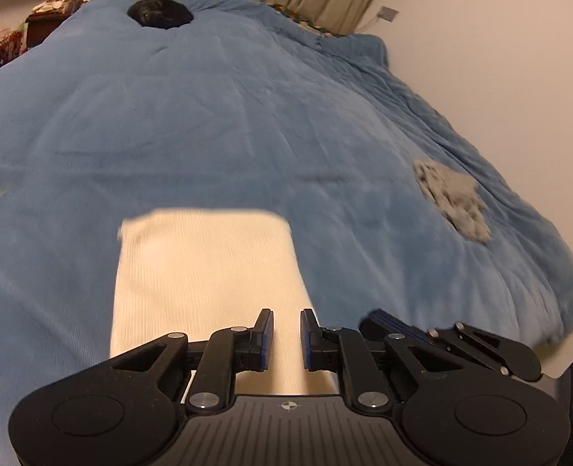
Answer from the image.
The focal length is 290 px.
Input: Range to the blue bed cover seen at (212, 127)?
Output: approximately 35.3 cm
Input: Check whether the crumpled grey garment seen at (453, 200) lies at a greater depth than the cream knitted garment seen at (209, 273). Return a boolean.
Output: true
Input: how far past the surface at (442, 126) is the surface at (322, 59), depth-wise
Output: approximately 19.9 cm
